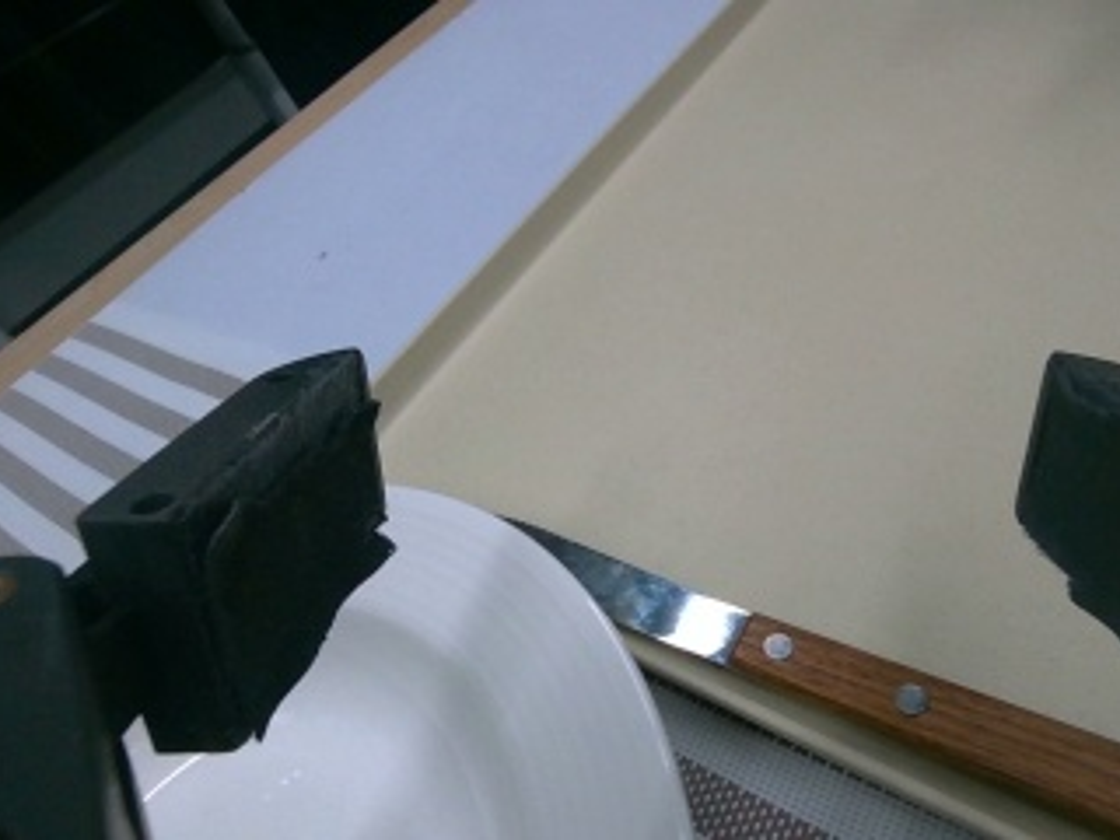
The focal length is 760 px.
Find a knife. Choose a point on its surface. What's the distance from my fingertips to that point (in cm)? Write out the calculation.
Where the fingertips would meet: at (681, 387), depth ≈ 10.8 cm
Knife: at (1118, 789), depth ≈ 12.2 cm
Ahead = object depth - fingertip depth = 12.2 - 10.8 = 1.4 cm
Right of the fingertips ≈ 7.2 cm
Down from the fingertips ≈ 6.5 cm
Total distance = √(ahead² + right² + down²) = √(1.4² + 7.2² + 6.5²) = 9.8 cm
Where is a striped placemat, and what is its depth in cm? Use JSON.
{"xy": [134, 376], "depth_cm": 32.8}
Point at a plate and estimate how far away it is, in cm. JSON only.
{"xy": [470, 726], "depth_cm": 15.4}
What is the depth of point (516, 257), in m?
0.285
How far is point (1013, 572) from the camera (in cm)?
16.2
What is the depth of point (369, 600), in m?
0.175
